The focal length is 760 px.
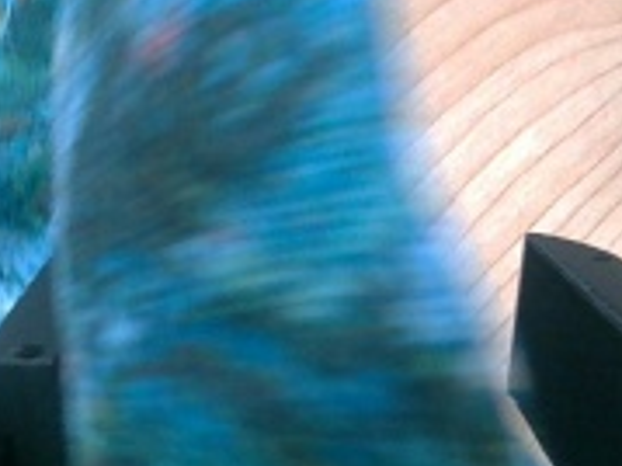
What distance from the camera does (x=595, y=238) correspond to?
18.7 centimetres

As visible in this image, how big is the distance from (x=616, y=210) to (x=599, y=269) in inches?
4.12

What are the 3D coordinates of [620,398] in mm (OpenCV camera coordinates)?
(33, 18, 82)

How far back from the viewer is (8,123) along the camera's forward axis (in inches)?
6.06

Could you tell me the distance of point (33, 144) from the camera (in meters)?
0.153

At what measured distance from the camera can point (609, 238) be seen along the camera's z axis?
0.616ft

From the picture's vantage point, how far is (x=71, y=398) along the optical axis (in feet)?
0.246

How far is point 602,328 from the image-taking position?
8.6 cm

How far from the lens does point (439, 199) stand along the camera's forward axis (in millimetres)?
181

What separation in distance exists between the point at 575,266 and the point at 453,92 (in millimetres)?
111

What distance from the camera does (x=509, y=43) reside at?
0.214 metres

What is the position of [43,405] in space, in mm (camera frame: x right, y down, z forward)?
(-27, 17, 74)

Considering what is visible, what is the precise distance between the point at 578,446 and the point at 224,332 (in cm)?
4.6

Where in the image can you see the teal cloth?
[255,363]

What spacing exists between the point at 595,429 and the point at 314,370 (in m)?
0.036
